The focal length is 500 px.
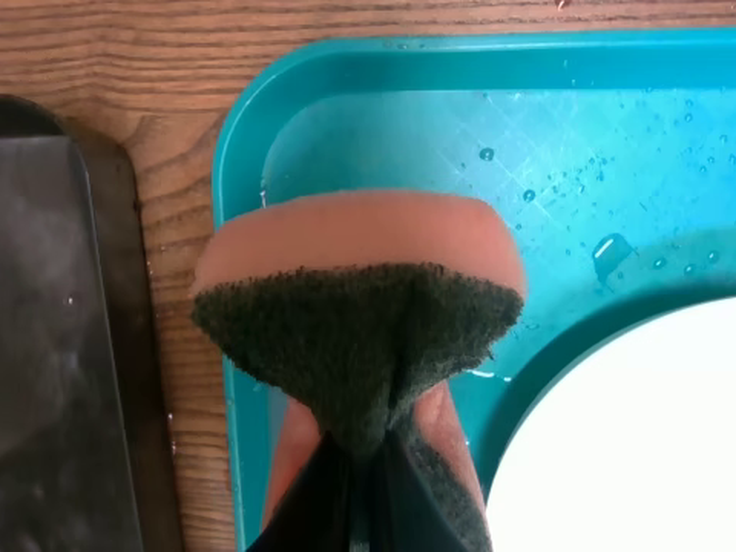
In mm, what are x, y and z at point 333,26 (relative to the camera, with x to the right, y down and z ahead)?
(-12, -90, 178)

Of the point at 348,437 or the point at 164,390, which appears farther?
the point at 164,390

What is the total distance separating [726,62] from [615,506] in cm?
17.1

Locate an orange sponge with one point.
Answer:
(358,321)

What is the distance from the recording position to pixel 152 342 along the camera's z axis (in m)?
0.204

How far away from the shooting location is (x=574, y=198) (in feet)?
0.602

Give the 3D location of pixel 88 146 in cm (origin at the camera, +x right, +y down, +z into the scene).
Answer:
(-9.0, -4.2, 15.8)

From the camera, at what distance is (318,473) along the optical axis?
72 mm

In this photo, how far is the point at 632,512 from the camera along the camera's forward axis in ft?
0.670

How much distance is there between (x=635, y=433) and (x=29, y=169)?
259 mm

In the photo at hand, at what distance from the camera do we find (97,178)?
159mm

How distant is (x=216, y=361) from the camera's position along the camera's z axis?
0.684 ft

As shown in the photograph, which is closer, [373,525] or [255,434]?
[373,525]

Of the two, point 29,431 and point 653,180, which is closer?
point 653,180

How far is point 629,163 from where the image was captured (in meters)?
0.180

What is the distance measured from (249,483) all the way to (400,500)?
158 millimetres

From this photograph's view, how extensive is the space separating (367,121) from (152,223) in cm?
9.4

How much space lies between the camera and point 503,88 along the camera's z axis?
0.177 metres
